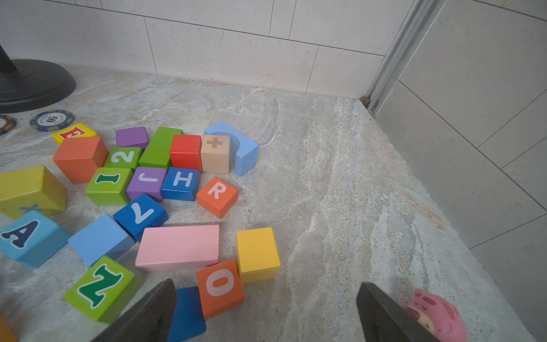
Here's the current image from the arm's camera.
If you sort the cube at (101, 293) and the tan block at (215, 145) by negative x ascending, which is at index 0, the tan block at (215, 145) or the cube at (101, 293)?
Answer: the tan block
Using a depth slice that isolates whichever of the cube at (101, 293) and the tan block at (215, 145) is nearer, would the slice exclude the tan block at (215, 145)?
Answer: yes
The cube at (101, 293) never gets reached by a sideways scan starting at the image centre if the scan goes which way, right or left?
Answer: right
If someone denied that the cube at (101, 293) is nearer the camera than the tan block at (215, 145), would they be wrong or right?
Answer: wrong
If you scatter-plot the objects' pixel coordinates on matplotlib's default y-up axes without inverting them, which of the plain pink block at (173, 247) or the tan block at (215, 145) is plotted higher?
Answer: the plain pink block
